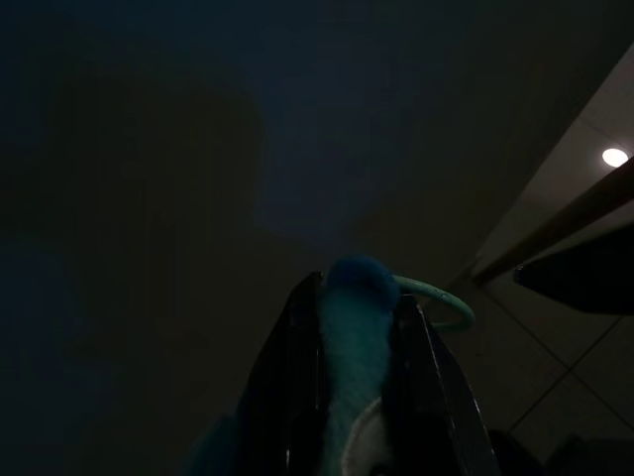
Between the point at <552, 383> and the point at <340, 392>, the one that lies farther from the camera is the point at <552, 383>.
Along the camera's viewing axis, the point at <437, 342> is 3 inches out.
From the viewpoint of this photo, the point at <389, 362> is 3 inches away.
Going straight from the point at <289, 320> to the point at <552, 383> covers 36 inches.
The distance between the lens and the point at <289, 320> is 3 inches.
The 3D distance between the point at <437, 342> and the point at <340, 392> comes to 1 inch.
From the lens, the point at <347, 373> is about 3 inches away.
